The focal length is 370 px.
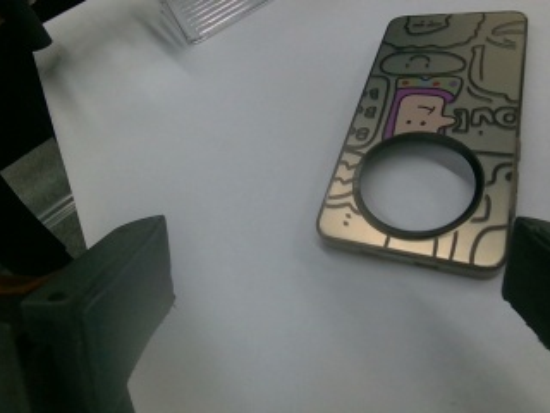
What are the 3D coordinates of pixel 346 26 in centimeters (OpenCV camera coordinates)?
(5.1, -12.8, 26.1)

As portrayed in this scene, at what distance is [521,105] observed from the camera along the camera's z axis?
17.9 centimetres

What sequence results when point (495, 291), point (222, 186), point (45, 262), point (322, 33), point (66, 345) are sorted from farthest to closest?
point (45, 262) → point (322, 33) → point (222, 186) → point (495, 291) → point (66, 345)

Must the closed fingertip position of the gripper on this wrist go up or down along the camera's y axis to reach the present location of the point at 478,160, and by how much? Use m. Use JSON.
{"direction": "up", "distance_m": 0.026}

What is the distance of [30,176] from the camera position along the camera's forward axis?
64.09 inches

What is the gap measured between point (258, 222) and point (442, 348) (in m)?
0.10

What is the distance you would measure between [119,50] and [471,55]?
0.972 feet

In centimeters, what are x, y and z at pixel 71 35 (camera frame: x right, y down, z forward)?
(-21.1, -17.8, 40.2)

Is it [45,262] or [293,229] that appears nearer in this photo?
[293,229]

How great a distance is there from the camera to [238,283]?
176 mm

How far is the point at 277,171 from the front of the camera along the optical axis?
0.21 meters

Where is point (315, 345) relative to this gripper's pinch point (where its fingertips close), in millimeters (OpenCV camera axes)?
(-1, 49, 37)

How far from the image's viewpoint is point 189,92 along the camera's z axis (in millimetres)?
275

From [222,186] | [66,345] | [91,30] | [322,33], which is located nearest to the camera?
[66,345]

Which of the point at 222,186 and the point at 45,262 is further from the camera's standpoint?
the point at 45,262

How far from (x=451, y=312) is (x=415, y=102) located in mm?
106

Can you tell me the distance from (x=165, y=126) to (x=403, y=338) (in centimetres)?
20.2

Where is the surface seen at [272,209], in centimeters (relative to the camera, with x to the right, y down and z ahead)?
(-0.1, 0.1, 19.3)

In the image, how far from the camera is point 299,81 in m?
0.24

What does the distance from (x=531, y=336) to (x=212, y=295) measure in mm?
131

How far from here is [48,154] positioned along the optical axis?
1.68m

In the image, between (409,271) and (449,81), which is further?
(449,81)

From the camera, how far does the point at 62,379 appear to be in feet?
0.20

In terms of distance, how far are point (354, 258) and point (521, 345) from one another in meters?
0.07

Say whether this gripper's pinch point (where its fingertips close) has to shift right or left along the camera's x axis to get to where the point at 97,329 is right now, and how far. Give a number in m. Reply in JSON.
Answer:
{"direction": "left", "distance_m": 0.046}

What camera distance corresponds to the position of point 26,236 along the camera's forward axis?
18.64 inches

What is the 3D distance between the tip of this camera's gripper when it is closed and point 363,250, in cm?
5.3
